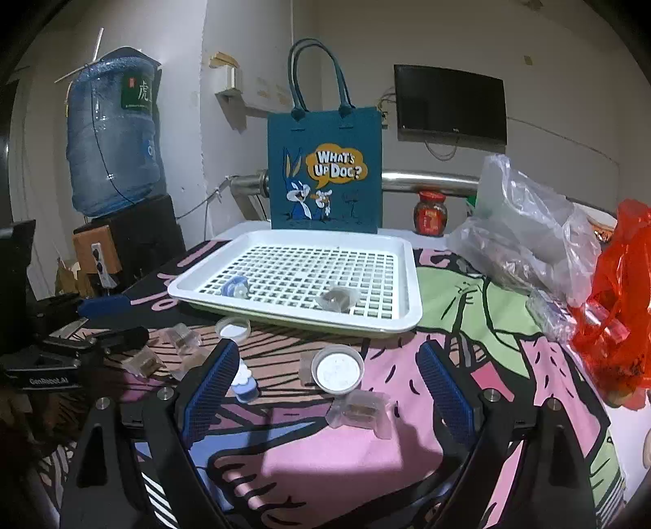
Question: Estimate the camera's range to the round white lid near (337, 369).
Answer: Around 189 mm.

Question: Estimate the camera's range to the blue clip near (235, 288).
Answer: Around 297 mm.

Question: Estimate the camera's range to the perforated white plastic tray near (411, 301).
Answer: Around 253 mm.

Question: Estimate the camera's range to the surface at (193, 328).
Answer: Around 272 mm.

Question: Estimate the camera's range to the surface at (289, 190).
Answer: Around 568 mm.

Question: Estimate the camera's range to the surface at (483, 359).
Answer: Around 207 mm.

